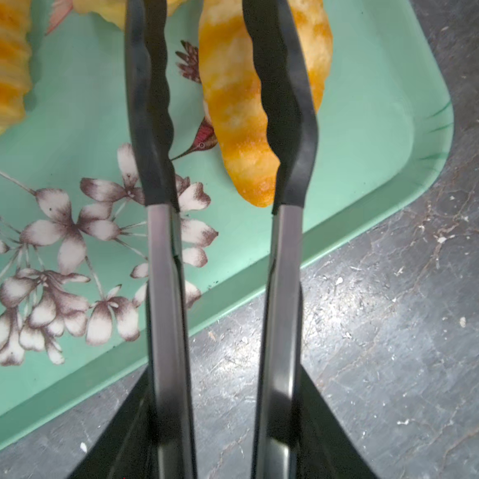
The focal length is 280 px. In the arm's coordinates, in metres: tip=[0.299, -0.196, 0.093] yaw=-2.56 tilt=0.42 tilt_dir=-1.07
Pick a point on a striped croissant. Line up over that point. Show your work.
Striped croissant: at (232, 87)
Spot straight below the gripper: (216, 311)
Error right in the picture: about 0.008 m
Error up in the picture: about 0.108 m
Picture right, in the arm's axes = (cos(yaw), sin(yaw)) = (cos(-2.56), sin(-2.56)) = (-0.836, -0.549)
Picture up, in the arm's axes = (-sin(yaw), cos(yaw)) = (0.549, -0.836)
Move = error right * picture right + error up * picture up = 0.008 * (-0.836, -0.549) + 0.108 * (0.549, -0.836) = (0.053, -0.095) m
Goal = tip + move = (0.299, -0.196) + (0.053, -0.095) = (0.352, -0.291) m
Distance to move = sqrt(0.053^2 + (-0.095)^2) = 0.109 m
Lined up to begin with (within 0.02 m)? 0.109 >= 0.02, so no
